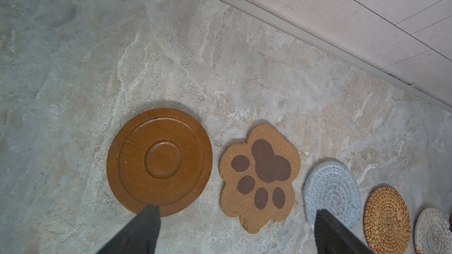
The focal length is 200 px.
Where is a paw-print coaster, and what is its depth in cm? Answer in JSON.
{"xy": [258, 176], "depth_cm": 26.2}
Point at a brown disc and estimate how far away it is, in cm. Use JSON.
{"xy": [160, 159], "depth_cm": 22.2}
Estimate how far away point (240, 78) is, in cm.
28.3
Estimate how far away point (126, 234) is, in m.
0.07
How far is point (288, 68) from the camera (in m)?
0.32
